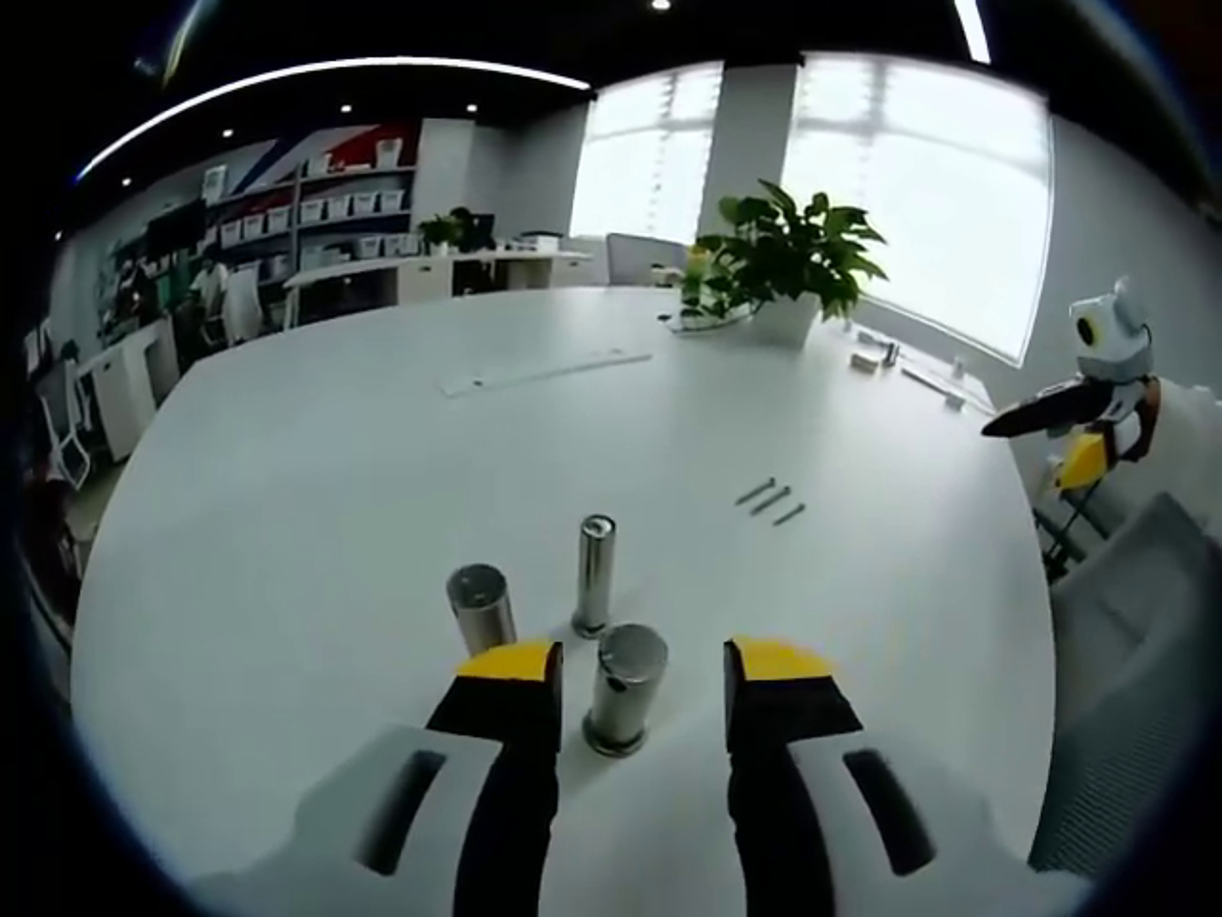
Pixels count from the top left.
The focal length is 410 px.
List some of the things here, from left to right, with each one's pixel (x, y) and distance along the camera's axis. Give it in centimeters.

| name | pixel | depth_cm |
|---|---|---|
| white storage bin | [363, 203] | 306.1 |
| white storage bin | [369, 247] | 339.0 |
| green potted plant | [438, 232] | 245.9 |
| metal cylinder | [478, 595] | 11.2 |
| metal cylinder | [596, 545] | 14.8 |
| metal cylinder | [631, 658] | 10.3 |
| gray chair | [631, 258] | 156.4 |
| green potted plant | [783, 262] | 71.0 |

